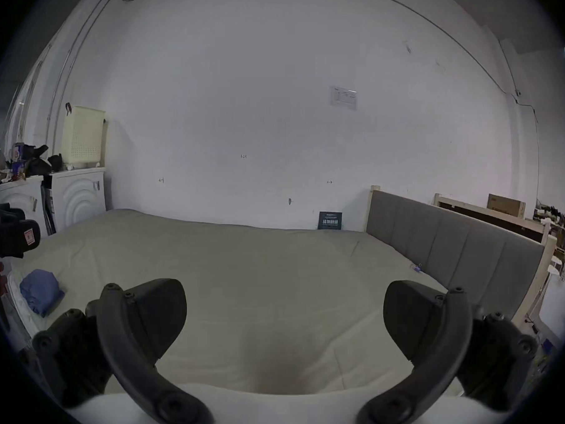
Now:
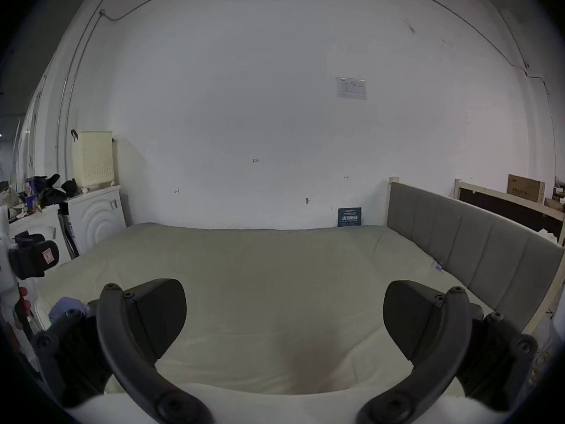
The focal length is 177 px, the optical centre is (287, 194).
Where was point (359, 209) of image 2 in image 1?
[339, 214]
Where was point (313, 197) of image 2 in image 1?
[295, 198]
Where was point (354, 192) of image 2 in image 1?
[336, 197]
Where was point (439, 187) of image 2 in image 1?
[419, 199]
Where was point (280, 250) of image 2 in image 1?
[259, 246]
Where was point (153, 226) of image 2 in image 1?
[133, 213]
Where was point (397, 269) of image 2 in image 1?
[378, 270]
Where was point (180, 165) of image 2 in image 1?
[168, 153]
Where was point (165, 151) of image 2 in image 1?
[155, 137]
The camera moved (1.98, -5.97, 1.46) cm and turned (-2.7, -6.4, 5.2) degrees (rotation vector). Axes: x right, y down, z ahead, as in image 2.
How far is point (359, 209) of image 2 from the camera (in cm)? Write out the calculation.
Match in image 1: (339, 214)
Lens distortion: small
With the camera's turn undone = (339, 214) rotated by (2.7, 6.4, -5.2) degrees = (362, 200)
Parallax in y = 200 - 209 = -9 px, too small to triangulate
Depth by eye ~ 120.1 cm
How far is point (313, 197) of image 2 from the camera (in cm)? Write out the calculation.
Match in image 1: (295, 198)
Lens distortion: small
With the camera's turn undone = (295, 198) rotated by (2.7, 6.4, -5.2) degrees = (315, 188)
Parallax in y = 188 - 197 = -9 px, too small to triangulate
Depth by eye ~ 118.9 cm
